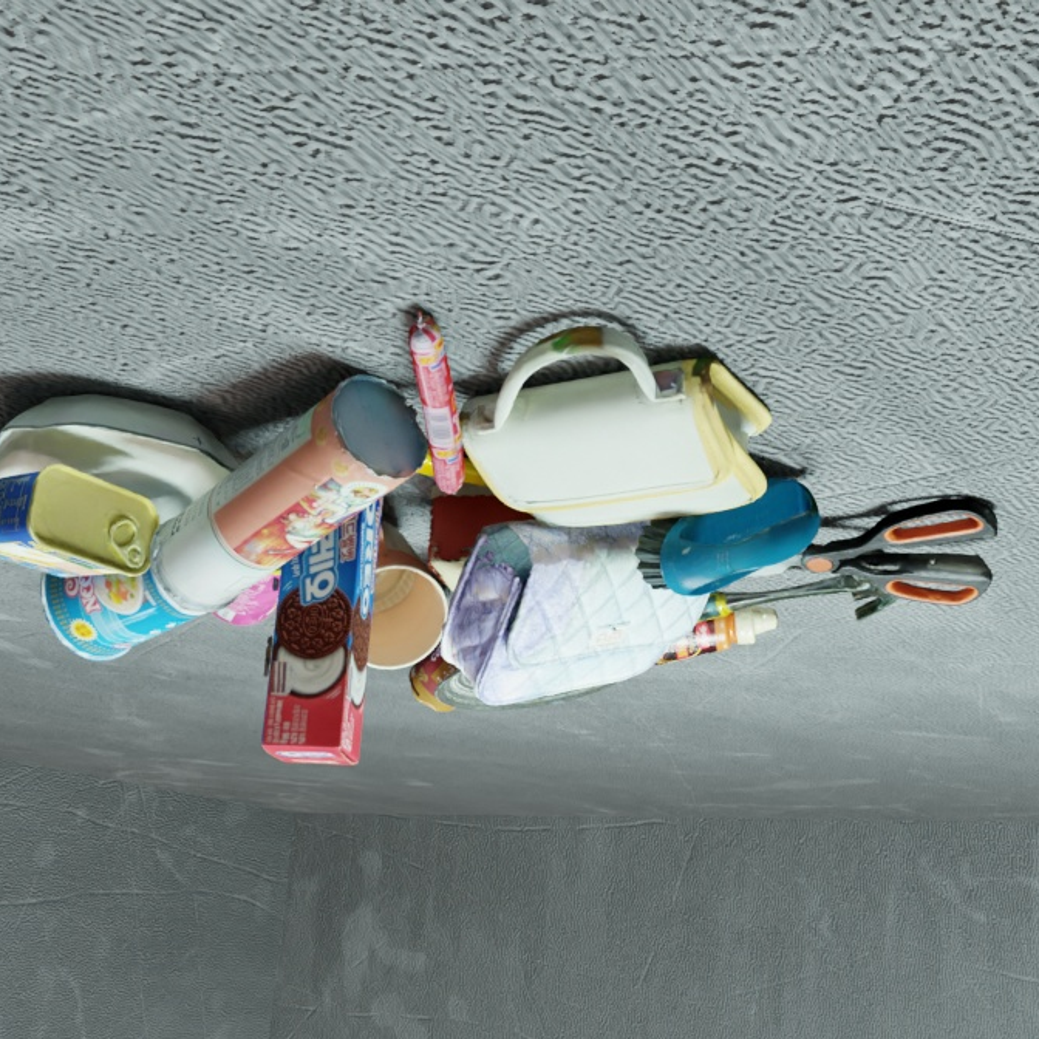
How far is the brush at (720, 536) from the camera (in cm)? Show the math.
Opposite edges: (645, 576), (816, 504)
Actual size across the view ≈ 11.8 cm
Size in the image = √((816 − 645)² + (576 − 504)²) = 186 px
Focal length ≈ 1420 px
Distance from the camera = focal length × actual size / size in the image = 1420 × 11.8 / 186 = 90.1 cm
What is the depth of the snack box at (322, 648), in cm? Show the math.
Opposite edges: (370, 504), (345, 765)
Actual size across the view ≈ 17.9 cm
Size in the image = √((370 − 345)² + (765 − 504)²) = 262 px
Distance from the camera = focal length × actual size / size in the image = 1420 × 17.9 / 262 = 97.0 cm
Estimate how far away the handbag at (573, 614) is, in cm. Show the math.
Opposite edges: (448, 609), (705, 607)
Actual size across the view ≈ 17.8 cm
Size in the image = √((705 − 448)² + (609 − 607)²) = 257 px
Distance from the camera = focal length × actual size / size in the image = 1420 × 17.8 / 257 = 98.4 cm
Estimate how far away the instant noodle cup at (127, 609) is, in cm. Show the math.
Opposite edges: (51, 626), (197, 614)
Actual size across the view ≈ 10.8 cm
Size in the image = √((197 − 51)² + (626 − 614)²) = 146 px
Distance from the camera = focal length × actual size / size in the image = 1420 × 10.8 / 146 = 105.0 cm
